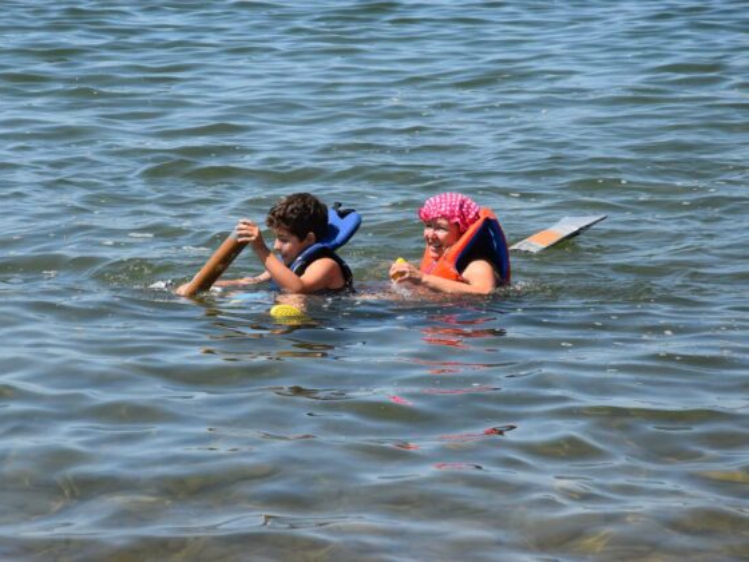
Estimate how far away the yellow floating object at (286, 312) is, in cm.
1676.6
